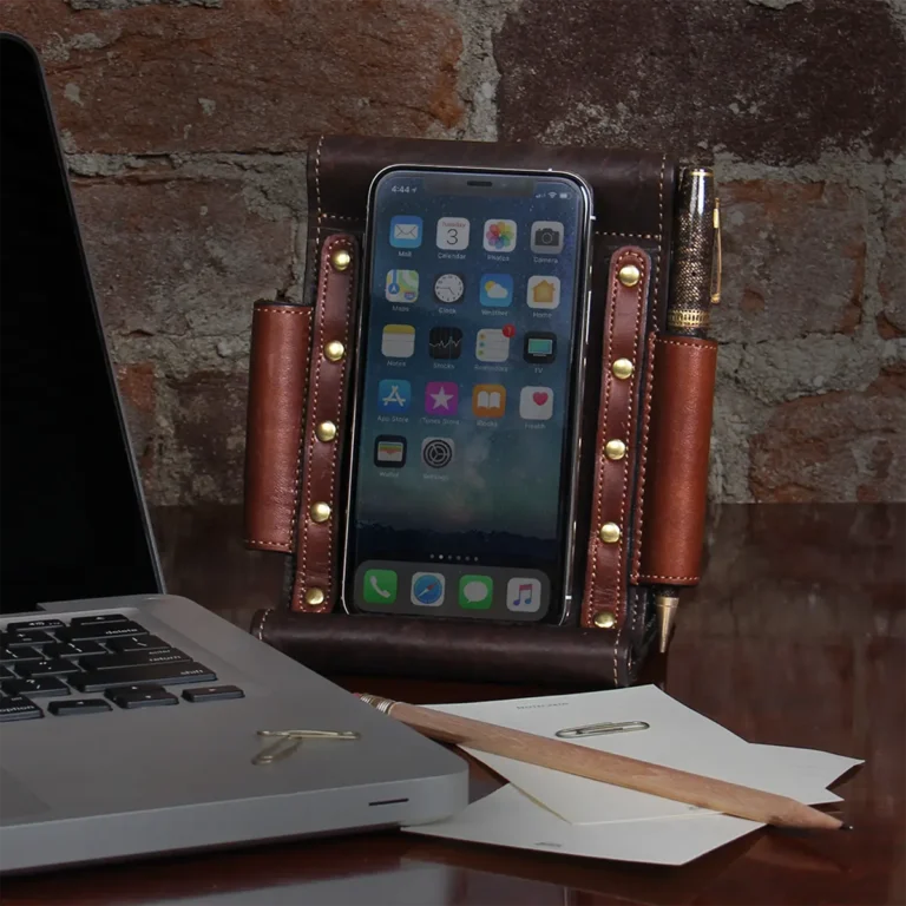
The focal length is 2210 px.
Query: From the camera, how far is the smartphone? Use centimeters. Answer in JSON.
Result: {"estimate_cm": 71.3}
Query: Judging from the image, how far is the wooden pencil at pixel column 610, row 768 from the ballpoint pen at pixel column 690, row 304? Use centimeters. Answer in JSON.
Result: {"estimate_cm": 18.7}
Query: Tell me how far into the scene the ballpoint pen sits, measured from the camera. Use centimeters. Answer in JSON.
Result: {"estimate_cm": 71.5}
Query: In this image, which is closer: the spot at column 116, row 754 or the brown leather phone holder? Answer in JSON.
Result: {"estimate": "spot at column 116, row 754"}
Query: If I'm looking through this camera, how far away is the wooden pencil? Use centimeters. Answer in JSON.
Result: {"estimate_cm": 58.7}
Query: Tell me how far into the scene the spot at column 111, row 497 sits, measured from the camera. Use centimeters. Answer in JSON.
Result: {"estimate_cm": 70.4}
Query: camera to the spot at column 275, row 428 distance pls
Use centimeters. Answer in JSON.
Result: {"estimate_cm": 72.8}
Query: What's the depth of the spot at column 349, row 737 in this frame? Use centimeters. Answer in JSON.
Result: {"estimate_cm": 56.1}
